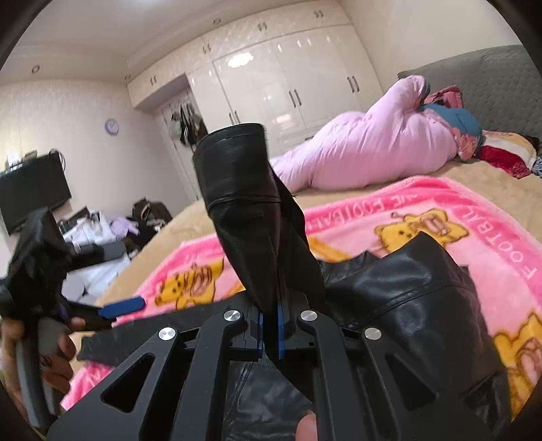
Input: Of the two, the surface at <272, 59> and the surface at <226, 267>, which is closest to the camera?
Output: surface at <226, 267>
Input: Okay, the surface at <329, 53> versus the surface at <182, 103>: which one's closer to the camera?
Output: surface at <329, 53>
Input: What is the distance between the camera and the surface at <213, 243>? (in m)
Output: 0.73
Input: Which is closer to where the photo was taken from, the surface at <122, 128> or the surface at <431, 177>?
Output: surface at <431, 177>
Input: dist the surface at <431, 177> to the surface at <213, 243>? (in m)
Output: 0.80
